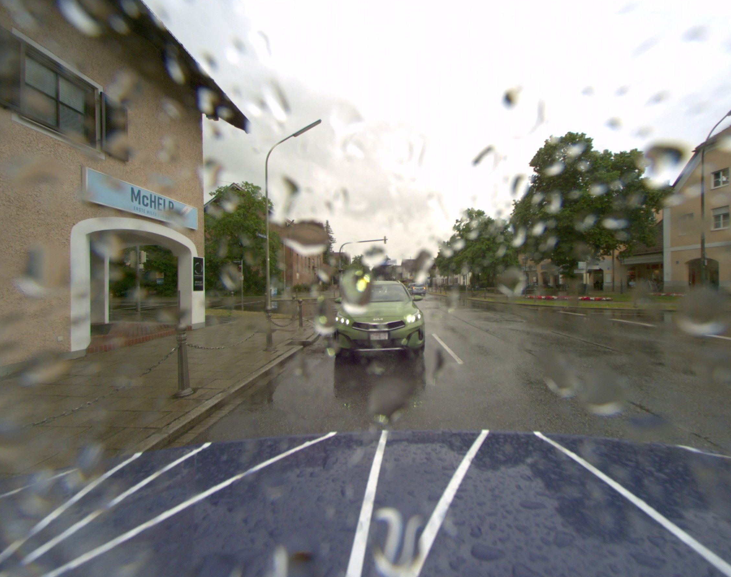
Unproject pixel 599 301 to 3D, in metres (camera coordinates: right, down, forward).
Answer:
(16.12, 0.87, 19.20)

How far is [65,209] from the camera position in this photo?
5.55 m

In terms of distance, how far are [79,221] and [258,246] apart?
27776 millimetres

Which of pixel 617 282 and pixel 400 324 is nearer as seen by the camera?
pixel 400 324

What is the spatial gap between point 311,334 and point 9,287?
5.79 m

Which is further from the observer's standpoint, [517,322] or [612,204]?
[612,204]

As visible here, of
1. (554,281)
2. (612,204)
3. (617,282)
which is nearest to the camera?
(612,204)

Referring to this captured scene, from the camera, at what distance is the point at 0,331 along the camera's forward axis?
4.74 metres

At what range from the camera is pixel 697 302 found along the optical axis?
15.7 meters

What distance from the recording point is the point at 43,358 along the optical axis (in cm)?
526

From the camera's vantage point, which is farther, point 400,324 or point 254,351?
point 254,351

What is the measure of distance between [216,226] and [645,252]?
1633 inches

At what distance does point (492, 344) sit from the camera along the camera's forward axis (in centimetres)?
709

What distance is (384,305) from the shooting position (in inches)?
300

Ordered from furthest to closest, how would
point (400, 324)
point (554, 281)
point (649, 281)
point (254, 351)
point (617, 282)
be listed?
point (554, 281)
point (617, 282)
point (649, 281)
point (254, 351)
point (400, 324)

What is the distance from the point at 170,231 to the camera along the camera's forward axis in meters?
7.94

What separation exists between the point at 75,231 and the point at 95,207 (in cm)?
58

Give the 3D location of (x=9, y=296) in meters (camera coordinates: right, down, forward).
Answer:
(-5.28, 0.11, 4.83)

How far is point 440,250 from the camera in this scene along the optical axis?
61269 millimetres

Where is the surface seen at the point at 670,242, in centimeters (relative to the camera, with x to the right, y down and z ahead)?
(2611, -395, 2340)

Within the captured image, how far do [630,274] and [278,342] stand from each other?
44161 mm

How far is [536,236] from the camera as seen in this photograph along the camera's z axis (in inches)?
899

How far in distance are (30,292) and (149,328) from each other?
4861 millimetres
